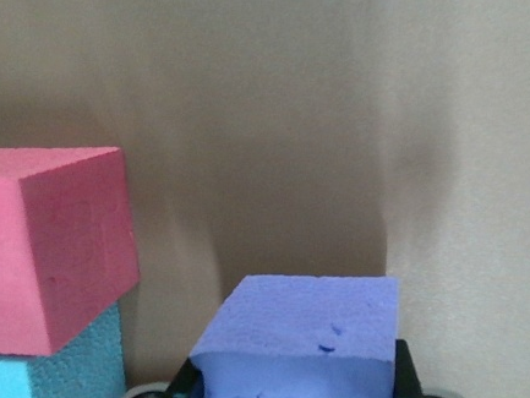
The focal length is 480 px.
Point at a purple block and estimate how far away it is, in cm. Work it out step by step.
Location: (295, 353)
Opposite edges: (205, 381), (393, 381)
Apparent span = 393 - 205 = 188 px
Actual span ≈ 5.1 cm
Distance = focal length · actual span / apparent span = 480 · 5.1 / 188 = 13.0 cm
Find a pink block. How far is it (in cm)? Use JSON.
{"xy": [37, 247], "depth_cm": 14.6}
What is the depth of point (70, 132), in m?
0.195
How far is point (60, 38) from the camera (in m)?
0.186
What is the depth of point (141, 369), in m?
0.219
